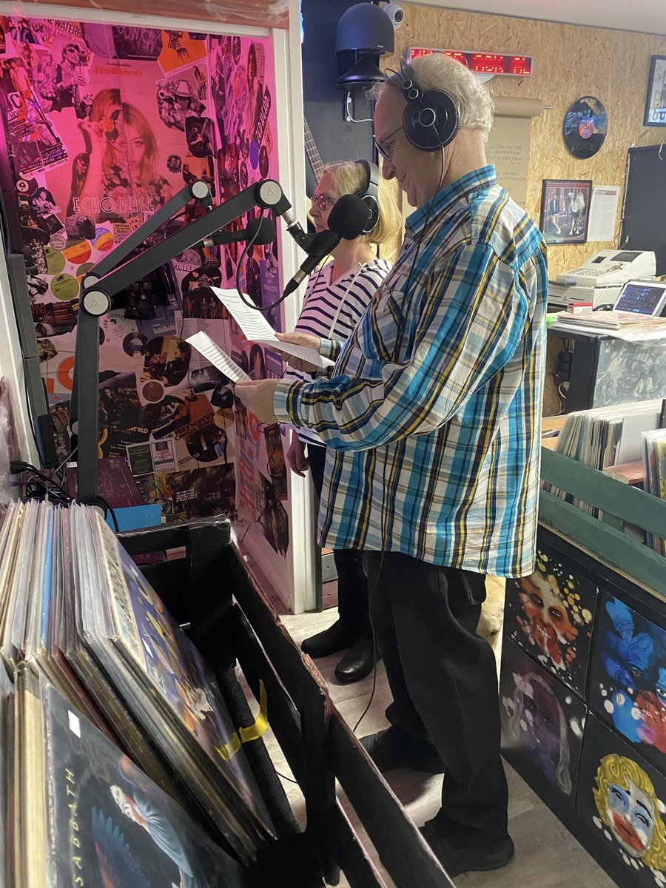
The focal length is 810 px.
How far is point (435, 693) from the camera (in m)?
1.64
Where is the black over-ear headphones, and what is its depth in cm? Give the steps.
Pixel: (426, 112)
Edge pixels: (400, 67), (445, 146)
Size in pixels = sqrt((445 - 400)**2 + (146 - 67)**2) = 91 px
Physical size ~ 15.5 cm
Depth = focal length * physical size / size in pixels = 810 * 15.5 / 91 = 138.0 cm
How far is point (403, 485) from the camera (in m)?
1.53
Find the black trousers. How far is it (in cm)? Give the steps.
Pixel: (444, 684)
Edge pixels: (401, 554), (489, 844)
Size in pixels = sqrt((489 - 401)**2 + (844 - 554)**2) = 303 px
Physical size ~ 61.9 cm
Depth = focal length * physical size / size in pixels = 810 * 61.9 / 303 = 165.5 cm
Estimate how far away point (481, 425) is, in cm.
145.7
